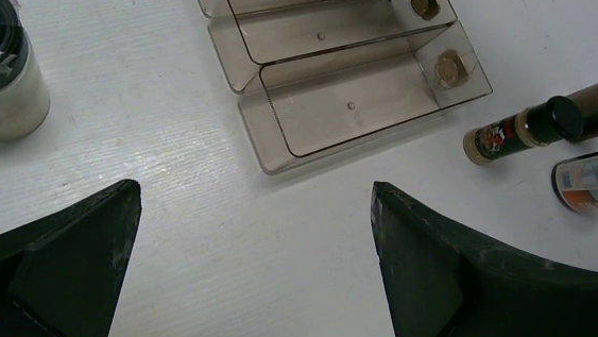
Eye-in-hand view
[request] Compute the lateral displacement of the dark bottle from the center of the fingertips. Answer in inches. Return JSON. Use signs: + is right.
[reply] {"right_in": 9.6}
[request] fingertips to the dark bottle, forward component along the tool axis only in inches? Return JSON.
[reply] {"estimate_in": 7.0}
